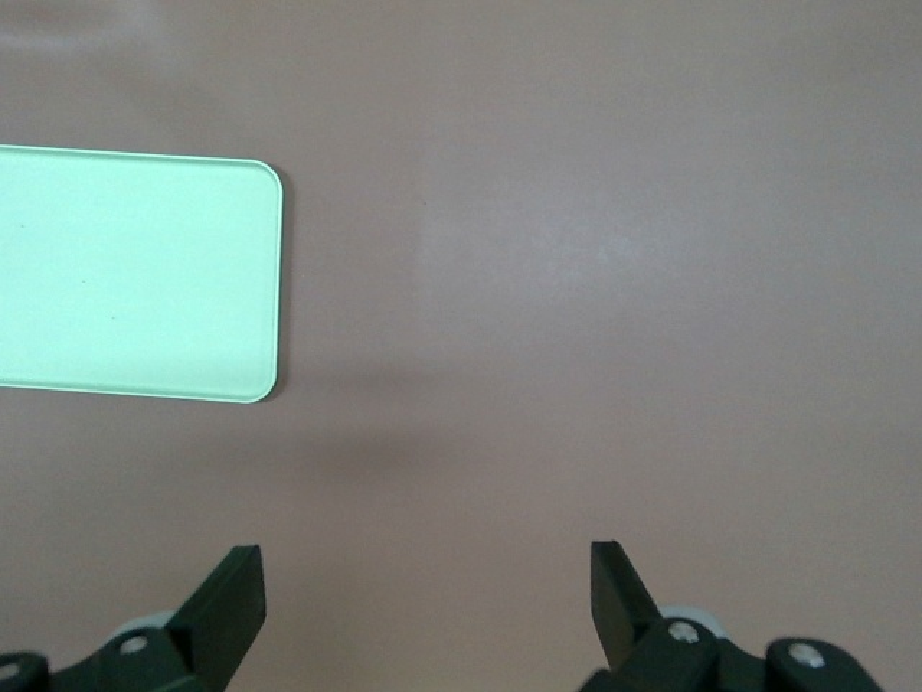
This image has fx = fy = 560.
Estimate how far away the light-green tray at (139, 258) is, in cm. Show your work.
Physical size ≈ 26.6 cm
Opposite edges: (130, 394), (144, 155)
Size in pixels = sqrt((144 - 130)^2 + (394 - 155)^2) = 239 px
Depth = focal length * physical size / size in pixels = 560 * 26.6 / 239 = 62.3 cm
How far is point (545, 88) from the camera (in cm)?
59.1
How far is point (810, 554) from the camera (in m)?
0.628
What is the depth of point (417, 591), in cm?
64.5
